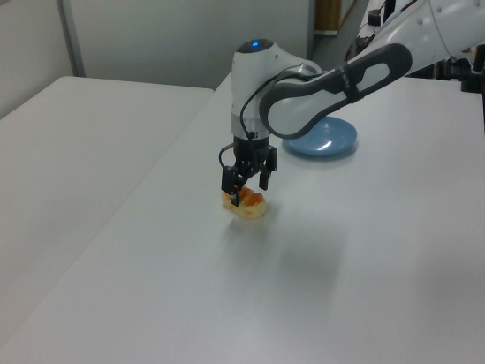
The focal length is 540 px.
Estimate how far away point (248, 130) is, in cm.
105.7
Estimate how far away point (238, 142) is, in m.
1.101
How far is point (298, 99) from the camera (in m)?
0.904
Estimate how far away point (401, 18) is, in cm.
85.7
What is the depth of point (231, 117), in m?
1.073
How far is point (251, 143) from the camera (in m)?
1.082
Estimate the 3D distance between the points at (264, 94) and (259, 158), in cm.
14.7
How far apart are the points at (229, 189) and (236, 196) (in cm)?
4.0
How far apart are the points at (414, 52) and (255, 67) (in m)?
0.271
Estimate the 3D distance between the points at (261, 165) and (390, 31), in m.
0.390
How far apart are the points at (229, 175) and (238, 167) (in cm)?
2.9
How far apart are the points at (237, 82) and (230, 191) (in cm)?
23.3
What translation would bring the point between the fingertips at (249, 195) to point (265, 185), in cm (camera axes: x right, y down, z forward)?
3.7, -2.4, 0.8
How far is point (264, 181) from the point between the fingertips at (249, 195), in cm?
4.7
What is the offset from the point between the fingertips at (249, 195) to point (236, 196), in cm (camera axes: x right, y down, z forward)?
-3.3, 0.3, -4.6
